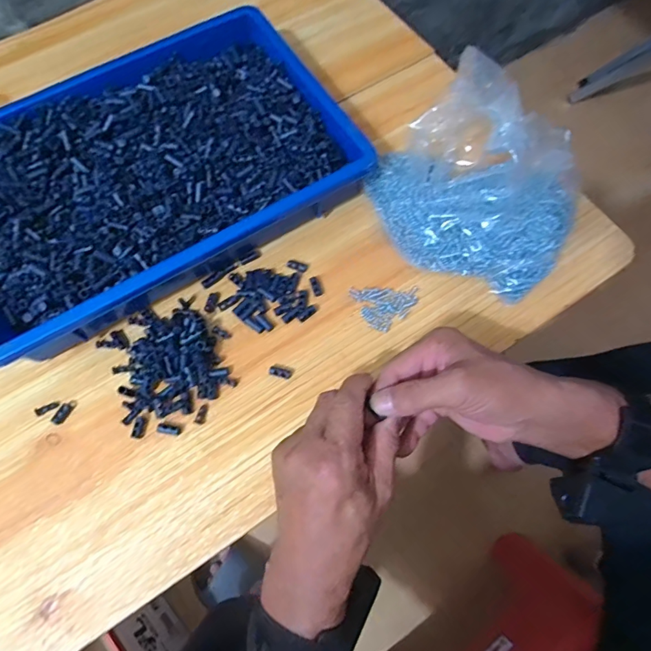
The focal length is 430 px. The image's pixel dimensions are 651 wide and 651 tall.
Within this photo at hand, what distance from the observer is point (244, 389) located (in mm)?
379

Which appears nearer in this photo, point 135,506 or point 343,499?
point 343,499

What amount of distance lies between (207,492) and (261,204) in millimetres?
253

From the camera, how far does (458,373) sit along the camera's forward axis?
0.934 feet

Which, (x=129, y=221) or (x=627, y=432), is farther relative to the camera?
(x=129, y=221)

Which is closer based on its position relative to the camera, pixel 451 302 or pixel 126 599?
pixel 126 599

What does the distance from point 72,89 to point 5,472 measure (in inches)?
14.18

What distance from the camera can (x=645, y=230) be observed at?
3.916 ft

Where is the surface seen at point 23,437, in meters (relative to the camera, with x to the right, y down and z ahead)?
(-0.257, 0.095, 0.368)

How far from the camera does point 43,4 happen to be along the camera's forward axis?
0.536 metres

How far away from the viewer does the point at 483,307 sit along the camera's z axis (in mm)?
399

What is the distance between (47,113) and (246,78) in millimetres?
196

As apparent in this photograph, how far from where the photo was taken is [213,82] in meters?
0.434

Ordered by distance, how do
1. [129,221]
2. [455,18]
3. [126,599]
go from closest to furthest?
[126,599]
[129,221]
[455,18]

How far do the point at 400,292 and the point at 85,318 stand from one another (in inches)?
10.82

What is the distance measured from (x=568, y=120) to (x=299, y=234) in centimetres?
117.4

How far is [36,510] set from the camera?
35.2 cm

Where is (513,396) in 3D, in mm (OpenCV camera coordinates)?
(122, 46, 282)

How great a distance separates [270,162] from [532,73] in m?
1.211

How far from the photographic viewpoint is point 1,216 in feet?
1.244

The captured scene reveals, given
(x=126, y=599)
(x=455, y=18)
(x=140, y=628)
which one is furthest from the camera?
(x=455, y=18)

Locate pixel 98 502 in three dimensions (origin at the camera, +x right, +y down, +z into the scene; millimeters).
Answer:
(-186, 144, 354)

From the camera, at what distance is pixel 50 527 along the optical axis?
0.348 meters
